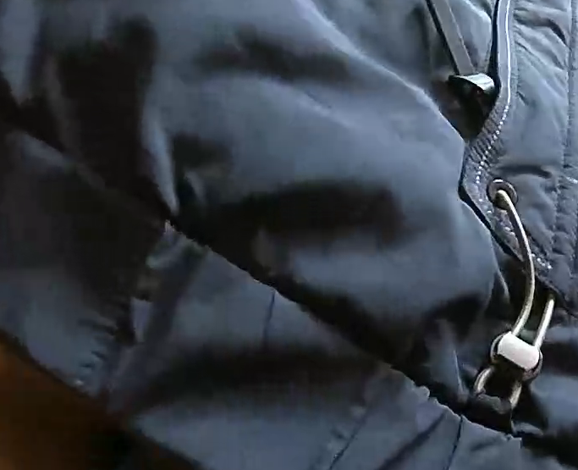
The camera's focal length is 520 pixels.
(1) How much deeper does the point at (547, 197) sit in the image than the point at (211, 369) in centimeters? Round it. Tell me briefly.
Solution: About 4 centimeters.
(2) What is the true 3D distance from the point at (124, 258) to the point at (316, 192) in centimeters? Round it. Answer in a sentence.
Solution: They're about 4 centimeters apart.
(3) If I'm looking through this camera, how far away is the point at (522, 376) in centimeters? Round it. Tell me briefly.
Solution: Estimated at 10 centimeters.
(4) How far away from the viewer does the point at (220, 21) sit in centimeters? Round it. Answer in a sentence.
Solution: The depth is 12 centimeters.
(5) Not the pixel distance, the real one: how far is the point at (522, 376) from the point at (211, 369) in centimeters? Round it. Answer in a sentence.
Solution: I'd say 7 centimeters.
